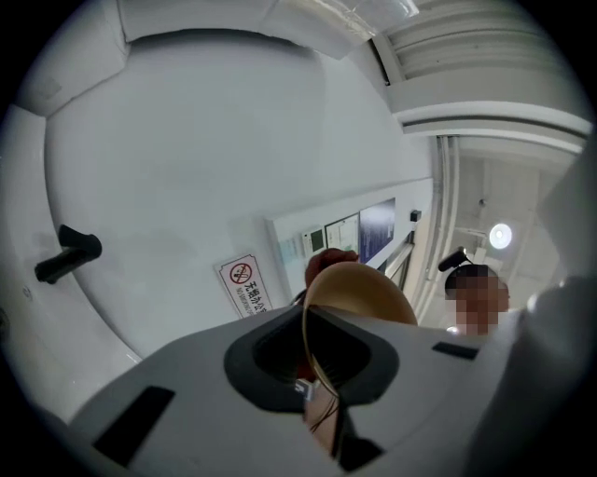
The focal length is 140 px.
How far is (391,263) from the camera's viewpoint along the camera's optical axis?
2.276m

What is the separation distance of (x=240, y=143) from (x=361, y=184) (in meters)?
0.554

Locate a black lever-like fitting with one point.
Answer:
[66,255]

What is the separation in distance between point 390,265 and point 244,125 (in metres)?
2.700

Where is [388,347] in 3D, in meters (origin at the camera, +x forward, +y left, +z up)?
(0.046, -0.039, -0.050)

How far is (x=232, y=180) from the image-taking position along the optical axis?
0.321 m

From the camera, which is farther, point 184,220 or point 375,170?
point 375,170

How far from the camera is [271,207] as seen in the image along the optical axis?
0.401 meters

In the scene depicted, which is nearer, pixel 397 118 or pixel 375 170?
pixel 375 170

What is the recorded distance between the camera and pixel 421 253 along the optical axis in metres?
2.960

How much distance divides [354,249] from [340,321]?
1.924 feet

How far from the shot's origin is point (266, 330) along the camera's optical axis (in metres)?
0.066

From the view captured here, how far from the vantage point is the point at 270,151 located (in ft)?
1.179

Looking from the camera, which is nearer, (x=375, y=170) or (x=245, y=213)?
(x=245, y=213)

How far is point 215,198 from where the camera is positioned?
30.7 cm

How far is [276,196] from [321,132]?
0.973ft

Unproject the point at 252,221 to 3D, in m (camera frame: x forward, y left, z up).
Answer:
(0.377, 0.134, 0.042)

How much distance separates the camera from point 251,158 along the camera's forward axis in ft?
1.097
